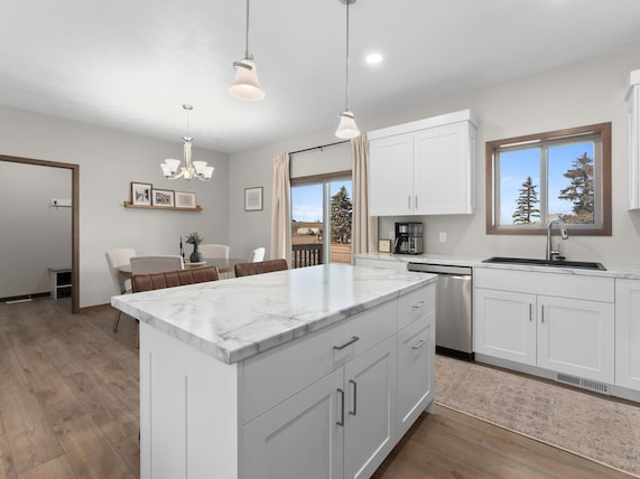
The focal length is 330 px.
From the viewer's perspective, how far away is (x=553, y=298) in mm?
2417

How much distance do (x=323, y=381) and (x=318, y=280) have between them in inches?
32.6

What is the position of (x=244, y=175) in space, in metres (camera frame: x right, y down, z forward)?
(-1.35, -1.17, 6.05)

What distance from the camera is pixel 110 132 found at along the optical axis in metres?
4.90

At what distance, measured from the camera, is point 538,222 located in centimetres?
307

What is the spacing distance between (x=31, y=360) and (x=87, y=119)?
10.1 feet

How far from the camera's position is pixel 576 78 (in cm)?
277

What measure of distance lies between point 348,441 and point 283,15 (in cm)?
254

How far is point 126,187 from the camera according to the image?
507 cm

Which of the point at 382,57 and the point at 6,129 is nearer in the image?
the point at 382,57

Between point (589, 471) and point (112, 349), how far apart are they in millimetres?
3731

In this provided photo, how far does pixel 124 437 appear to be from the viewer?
1.93 meters

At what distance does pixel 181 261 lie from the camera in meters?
3.51

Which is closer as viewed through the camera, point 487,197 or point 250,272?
point 250,272

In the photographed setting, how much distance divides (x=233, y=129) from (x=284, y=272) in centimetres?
327

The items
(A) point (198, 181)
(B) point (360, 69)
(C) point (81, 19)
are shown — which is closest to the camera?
(C) point (81, 19)

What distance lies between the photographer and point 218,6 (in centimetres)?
219

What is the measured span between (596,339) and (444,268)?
1.17m

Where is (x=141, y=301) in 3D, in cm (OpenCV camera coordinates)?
(-73, 26, 139)

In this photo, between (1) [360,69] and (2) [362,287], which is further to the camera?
(1) [360,69]

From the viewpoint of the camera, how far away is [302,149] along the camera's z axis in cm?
504

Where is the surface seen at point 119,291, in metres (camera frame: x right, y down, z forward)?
(-2.44, 0.64, 4.13)

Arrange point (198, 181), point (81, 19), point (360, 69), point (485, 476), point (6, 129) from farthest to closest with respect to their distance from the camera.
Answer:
point (198, 181), point (6, 129), point (360, 69), point (81, 19), point (485, 476)
